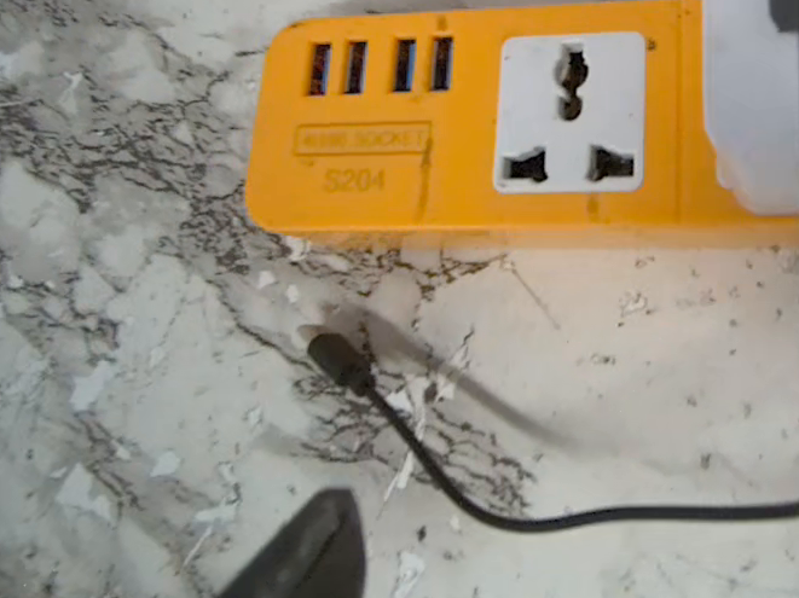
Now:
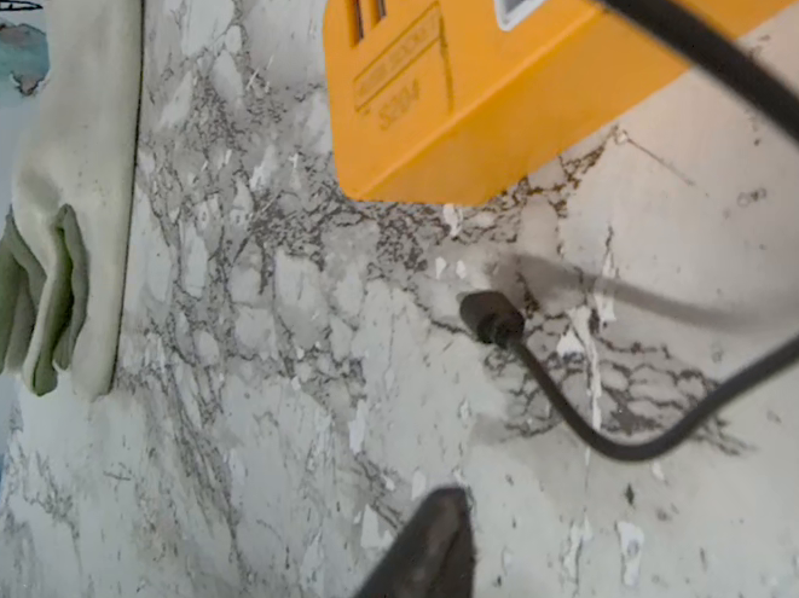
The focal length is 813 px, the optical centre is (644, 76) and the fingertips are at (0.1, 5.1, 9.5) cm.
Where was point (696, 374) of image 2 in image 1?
[514, 464]
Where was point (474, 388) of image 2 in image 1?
[273, 401]
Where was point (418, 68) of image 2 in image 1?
[389, 163]
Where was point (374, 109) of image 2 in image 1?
[320, 166]
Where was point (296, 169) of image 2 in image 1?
[75, 91]
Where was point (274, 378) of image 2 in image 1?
out of view
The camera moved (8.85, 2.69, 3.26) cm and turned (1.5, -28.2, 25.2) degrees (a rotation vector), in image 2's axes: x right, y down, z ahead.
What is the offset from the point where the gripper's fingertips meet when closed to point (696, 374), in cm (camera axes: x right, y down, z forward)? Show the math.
In image 1: (514, 464)
Lens distortion: small
With the camera's turn undone = (514, 464) rotated by (-1.5, 28.2, -25.2) degrees = (1125, 457)
Disparity in x = 1125 - 696 = 429 px
Pixels from centre = 1125 - 644 = 481 px
Depth = (focal length * move right - pixels from centre * move ahead) / disparity = (813 * 8.85 - 481 * 3.26) / 429 = (7195.05 - 1568.06) / 429 = 5626.99 / 429 = 13.1 cm
Right of the camera ~ 0.8 cm
Down from the camera ~ 4.5 cm
From the fingertips = (right, down, depth) - fingertips = (0.8, 4.5, 13.1) - (0.1, 5.1, 9.5) = (0.7, -0.6, 3.6) cm
Would the fingertips close on that exact spot? no
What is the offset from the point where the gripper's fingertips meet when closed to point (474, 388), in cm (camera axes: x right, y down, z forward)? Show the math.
In image 1: (273, 401)
Lens distortion: small
With the camera's turn undone = (273, 401) rotated by (-1.5, 28.2, -25.2) degrees = (850, 446)
Disparity in x = 850 - 474 = 376 px
Pixels from centre = 850 - 644 = 206 px
Depth = (focal length * move right - pixels from centre * move ahead) / disparity = (813 * 8.85 - 206 * 3.26) / 376 = (7195.05 - 671.56) / 376 = 6523.49 / 376 = 17.3 cm
Right of the camera ~ -3.7 cm
Down from the camera ~ 6.2 cm
From the fingertips = (right, down, depth) - fingertips = (-3.7, 6.2, 17.3) - (0.1, 5.1, 9.5) = (-3.8, 1.1, 7.8) cm
Would the fingertips close on that exact spot? no
